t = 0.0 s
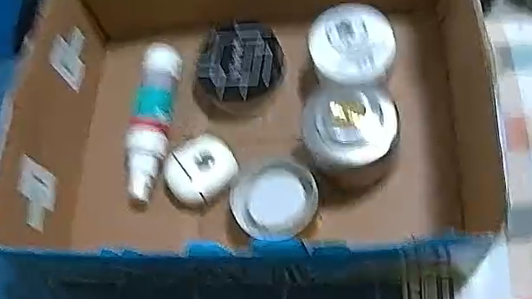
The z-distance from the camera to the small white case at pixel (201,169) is 40.6 cm.
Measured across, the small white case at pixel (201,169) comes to 5.8 cm.
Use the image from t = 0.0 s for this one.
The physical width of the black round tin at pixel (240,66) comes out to 7.4 cm.
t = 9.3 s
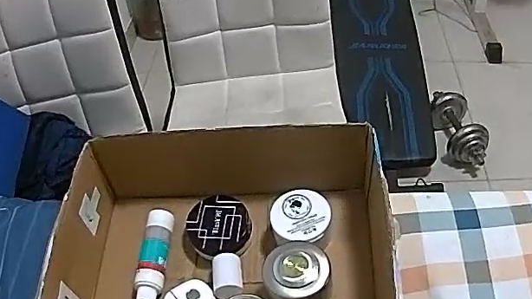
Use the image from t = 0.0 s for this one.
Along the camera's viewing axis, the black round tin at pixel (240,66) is 42.9 cm out.
